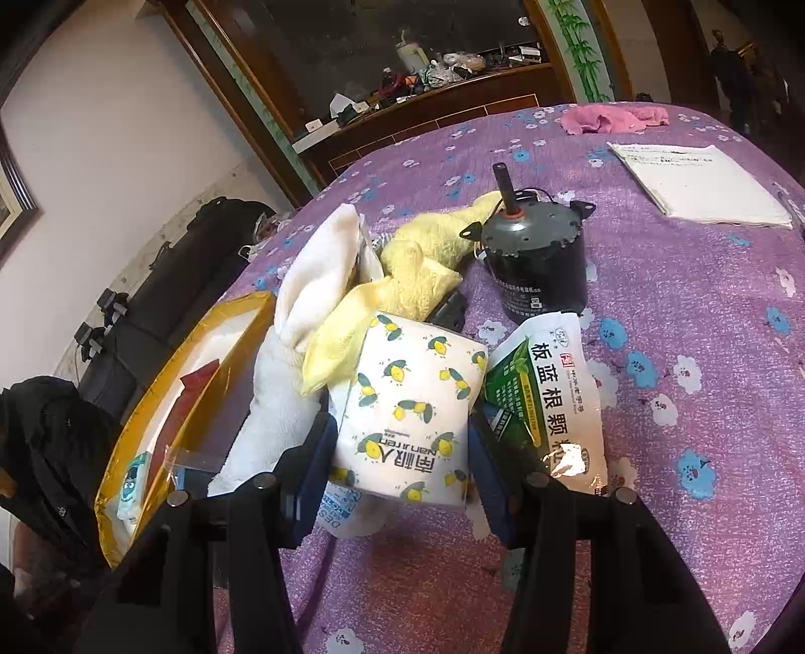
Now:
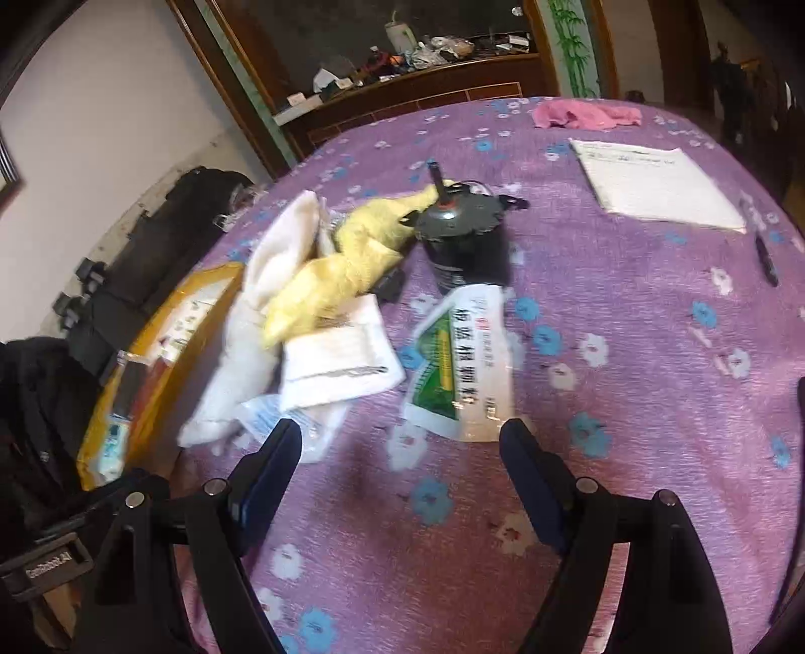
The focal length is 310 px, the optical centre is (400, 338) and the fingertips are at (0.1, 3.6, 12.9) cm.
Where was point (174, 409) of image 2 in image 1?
[198, 461]
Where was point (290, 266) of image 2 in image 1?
[330, 294]
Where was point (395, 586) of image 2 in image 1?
out of view
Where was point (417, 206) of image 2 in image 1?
[474, 219]
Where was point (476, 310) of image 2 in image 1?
[556, 344]
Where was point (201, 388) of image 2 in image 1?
[228, 441]
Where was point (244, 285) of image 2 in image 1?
[275, 317]
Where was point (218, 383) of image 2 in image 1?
[247, 435]
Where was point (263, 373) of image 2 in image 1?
[302, 422]
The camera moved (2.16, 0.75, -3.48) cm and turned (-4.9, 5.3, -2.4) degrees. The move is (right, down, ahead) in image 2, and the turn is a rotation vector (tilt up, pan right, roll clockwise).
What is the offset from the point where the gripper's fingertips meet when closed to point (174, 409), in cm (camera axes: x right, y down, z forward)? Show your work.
Same point in image 1: (198, 461)
Lens distortion: too large to triangulate
Depth by eye ≈ 20.4 cm
Right of the camera ≈ -19.0 cm
Down from the camera ≈ 6.0 cm
Offset = (right, down, depth) - fingertips = (-19.0, 6.0, 20.4) - (0.1, 3.6, 12.9) = (-19.1, 2.4, 7.5) cm
Between the fingers? no
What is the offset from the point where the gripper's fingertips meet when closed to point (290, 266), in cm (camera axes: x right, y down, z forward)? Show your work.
Same point in image 1: (330, 294)
Lens distortion: too large to triangulate
Depth by eye ≈ 19.2 cm
Right of the camera ≈ -7.3 cm
Down from the camera ≈ -4.7 cm
Offset = (right, down, depth) - fingertips = (-7.3, -4.7, 19.2) - (0.1, 3.6, 12.9) = (-7.4, -8.3, 6.3) cm
Between the fingers? no
